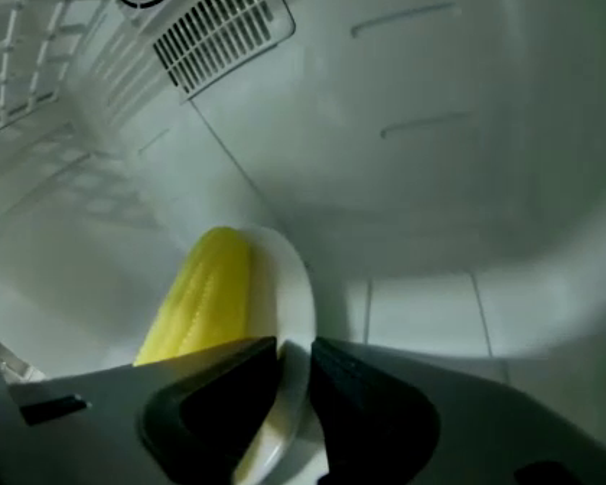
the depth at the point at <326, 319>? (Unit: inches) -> 5.2
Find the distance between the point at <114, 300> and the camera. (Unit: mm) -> 179
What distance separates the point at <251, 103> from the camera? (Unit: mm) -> 125
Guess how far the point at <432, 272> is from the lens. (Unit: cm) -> 12.7
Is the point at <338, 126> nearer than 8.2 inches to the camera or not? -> yep
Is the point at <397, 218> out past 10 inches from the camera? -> nope
